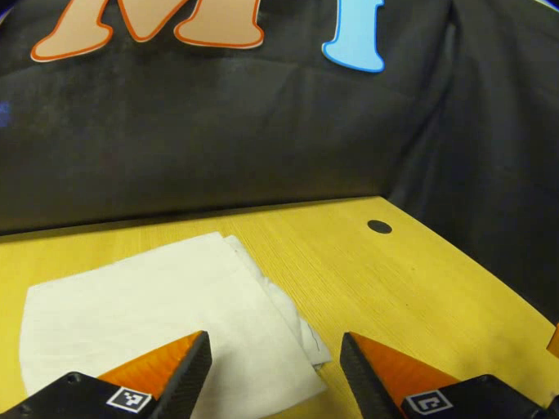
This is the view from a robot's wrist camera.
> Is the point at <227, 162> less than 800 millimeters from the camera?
Yes.
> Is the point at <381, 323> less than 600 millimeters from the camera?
Yes.
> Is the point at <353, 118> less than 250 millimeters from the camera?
No.
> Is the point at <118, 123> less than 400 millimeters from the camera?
Yes.
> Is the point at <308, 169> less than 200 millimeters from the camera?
No.
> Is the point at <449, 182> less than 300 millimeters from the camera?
No.
